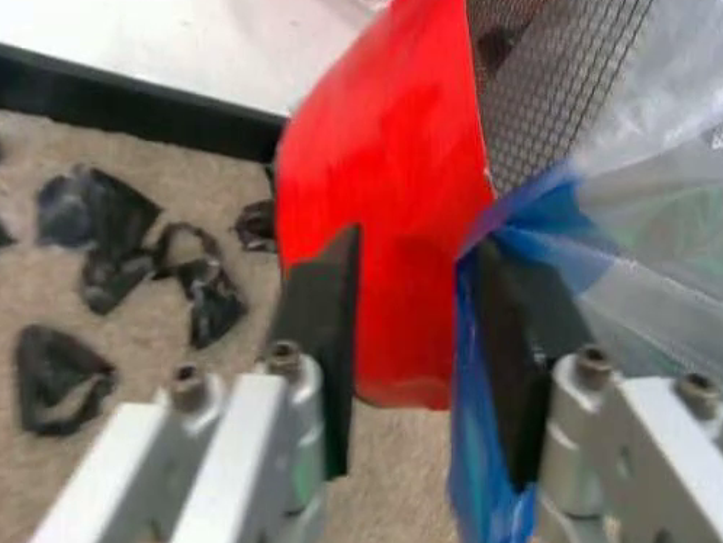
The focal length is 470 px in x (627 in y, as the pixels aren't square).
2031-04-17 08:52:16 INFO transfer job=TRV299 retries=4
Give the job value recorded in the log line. The job value is TRV299.
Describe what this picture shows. A two-fingered gripper is above a tan speckled surface with crumpled black scraps, near a bright red sheet-like item, a blue and clear plastic item and some dark mesh.
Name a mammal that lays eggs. The echidna
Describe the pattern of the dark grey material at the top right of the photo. It has a mesh pattern of small, repeated openings.
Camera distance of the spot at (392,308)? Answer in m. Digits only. 0.212
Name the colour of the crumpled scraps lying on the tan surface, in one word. Black
